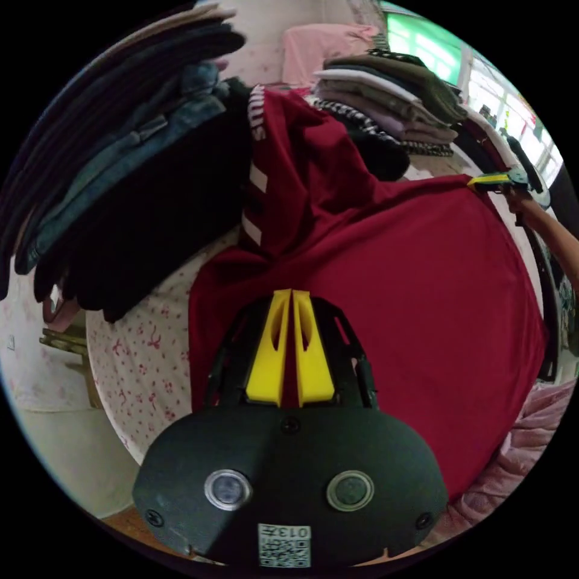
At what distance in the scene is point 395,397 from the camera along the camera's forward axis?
12.3cm

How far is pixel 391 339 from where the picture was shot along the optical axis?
138 mm

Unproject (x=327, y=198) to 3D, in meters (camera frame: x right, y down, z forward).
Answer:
(0.039, -0.105, 0.167)

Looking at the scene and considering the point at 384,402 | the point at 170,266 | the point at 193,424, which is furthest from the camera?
the point at 170,266

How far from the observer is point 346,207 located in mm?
173

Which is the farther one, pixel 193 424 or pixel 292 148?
pixel 292 148

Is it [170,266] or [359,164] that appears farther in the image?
[170,266]

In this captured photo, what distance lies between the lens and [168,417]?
131mm

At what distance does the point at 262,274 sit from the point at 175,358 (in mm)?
131

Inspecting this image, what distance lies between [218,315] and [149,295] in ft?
0.388

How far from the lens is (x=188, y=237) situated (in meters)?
0.158

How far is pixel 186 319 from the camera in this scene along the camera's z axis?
161 millimetres

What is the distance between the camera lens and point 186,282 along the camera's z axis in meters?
0.173

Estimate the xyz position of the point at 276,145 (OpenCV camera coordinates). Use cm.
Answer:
(-1.2, -12.1, 10.7)

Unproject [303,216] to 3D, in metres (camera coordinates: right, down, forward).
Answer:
(0.011, -0.075, 0.155)

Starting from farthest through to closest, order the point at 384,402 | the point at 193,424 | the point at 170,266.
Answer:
the point at 170,266
the point at 384,402
the point at 193,424

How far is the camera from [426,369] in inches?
4.95

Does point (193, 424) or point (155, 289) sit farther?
point (155, 289)

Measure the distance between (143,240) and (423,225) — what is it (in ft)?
1.053

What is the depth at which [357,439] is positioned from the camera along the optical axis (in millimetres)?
40

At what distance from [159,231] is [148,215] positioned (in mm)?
21

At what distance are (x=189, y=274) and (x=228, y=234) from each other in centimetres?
6.5

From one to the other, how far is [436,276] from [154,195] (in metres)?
0.293
